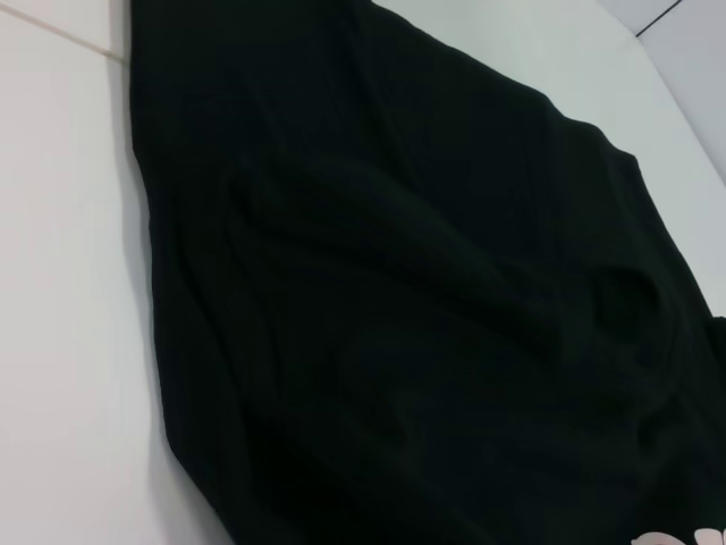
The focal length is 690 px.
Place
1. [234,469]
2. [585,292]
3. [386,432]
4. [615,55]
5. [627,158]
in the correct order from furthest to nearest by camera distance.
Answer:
[615,55]
[627,158]
[585,292]
[386,432]
[234,469]

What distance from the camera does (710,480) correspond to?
41.4 centimetres

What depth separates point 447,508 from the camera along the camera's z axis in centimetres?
25.1

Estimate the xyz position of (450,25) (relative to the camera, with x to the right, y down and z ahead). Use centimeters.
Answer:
(7.5, -19.8, 54.8)

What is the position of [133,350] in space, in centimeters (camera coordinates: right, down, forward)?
(-6.8, 2.2, 21.2)

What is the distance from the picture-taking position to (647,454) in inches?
14.99

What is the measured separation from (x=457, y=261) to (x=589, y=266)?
158 millimetres

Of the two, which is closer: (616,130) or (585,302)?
(585,302)

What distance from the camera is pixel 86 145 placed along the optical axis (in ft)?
0.80

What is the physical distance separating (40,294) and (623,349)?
342 millimetres

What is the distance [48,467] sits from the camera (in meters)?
0.18

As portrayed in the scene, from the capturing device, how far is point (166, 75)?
28.5 cm

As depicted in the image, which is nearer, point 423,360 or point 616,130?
point 423,360

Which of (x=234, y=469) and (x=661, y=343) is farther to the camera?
(x=661, y=343)

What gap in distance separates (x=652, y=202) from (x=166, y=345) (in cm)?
54.1

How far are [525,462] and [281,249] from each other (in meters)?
0.14

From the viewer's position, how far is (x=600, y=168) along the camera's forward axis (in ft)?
1.90

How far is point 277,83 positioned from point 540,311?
0.18m

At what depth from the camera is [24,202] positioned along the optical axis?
0.21 meters

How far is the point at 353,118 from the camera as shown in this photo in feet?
1.21

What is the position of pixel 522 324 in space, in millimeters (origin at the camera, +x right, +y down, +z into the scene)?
(86, 24, 357)

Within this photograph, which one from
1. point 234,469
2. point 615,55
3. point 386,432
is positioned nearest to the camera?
point 234,469

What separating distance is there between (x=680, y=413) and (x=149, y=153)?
0.36 meters
